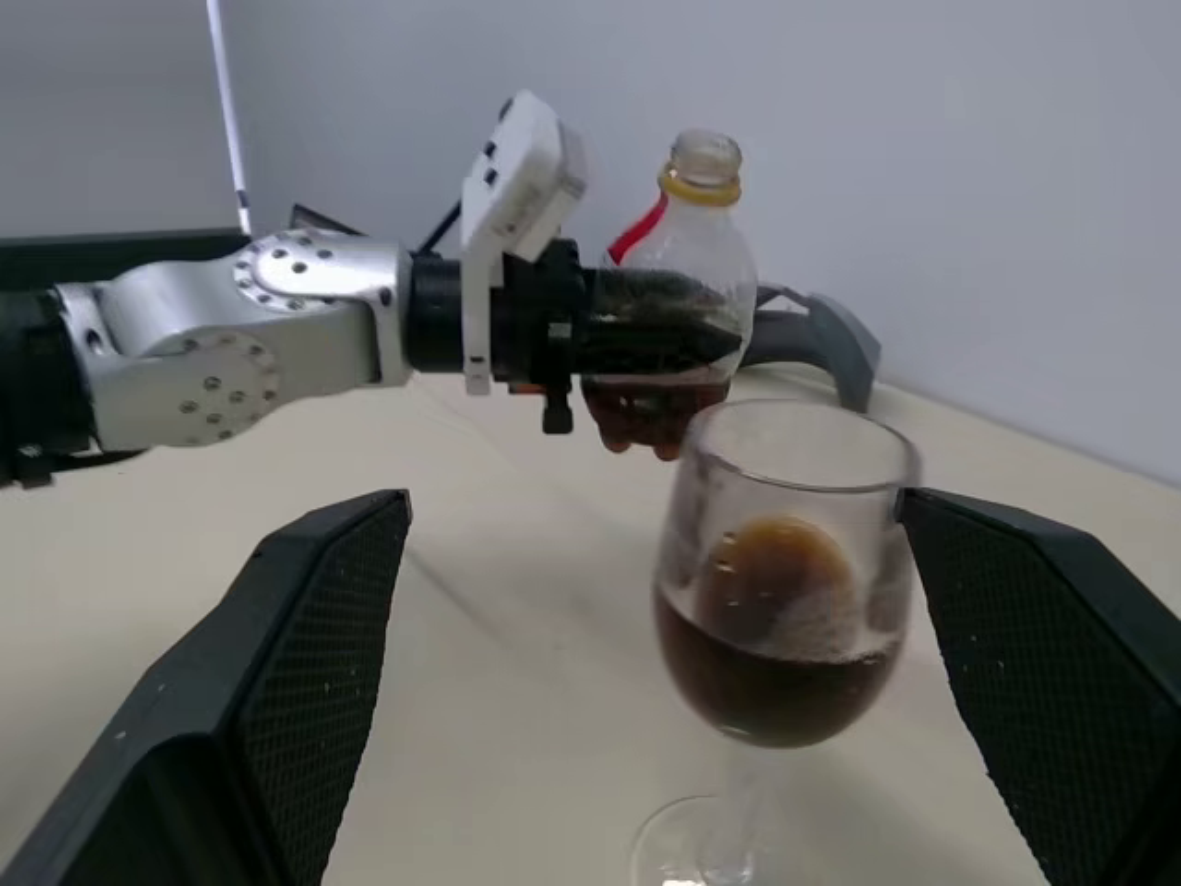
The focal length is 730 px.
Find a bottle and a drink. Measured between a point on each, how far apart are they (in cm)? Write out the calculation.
Bottle: at (687, 235), depth ≈ 27.3 cm
Drink: at (777, 659), depth ≈ 17.0 cm
Offset in the image plane ≈ 13.0 cm
Depth offset = 27.3 - 17.0 = 10.3 cm
Straight-line distance = √(offset in the image plane² + depth offset²) = √(13.0² + 10.3²) = 16.6 cm
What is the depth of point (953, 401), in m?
0.643
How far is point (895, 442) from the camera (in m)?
0.181
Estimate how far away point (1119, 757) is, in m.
0.062
